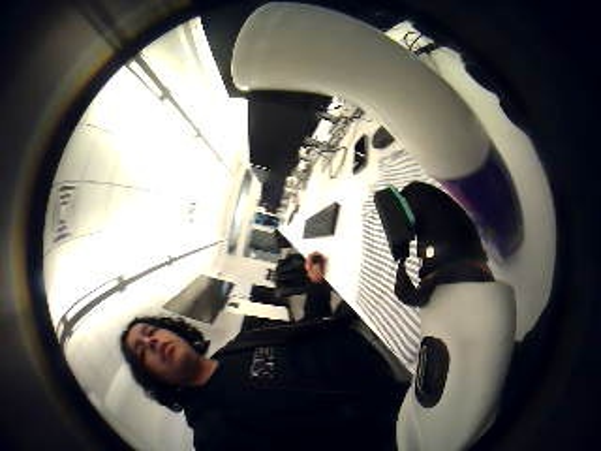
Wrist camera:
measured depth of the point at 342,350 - 30.8 cm
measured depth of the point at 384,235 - 25.2 cm
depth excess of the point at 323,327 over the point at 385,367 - 15.3 cm
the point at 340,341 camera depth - 34.4 cm
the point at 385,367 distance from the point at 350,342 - 11.4 cm
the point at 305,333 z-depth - 38.0 cm
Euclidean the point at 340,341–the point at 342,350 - 3.7 cm
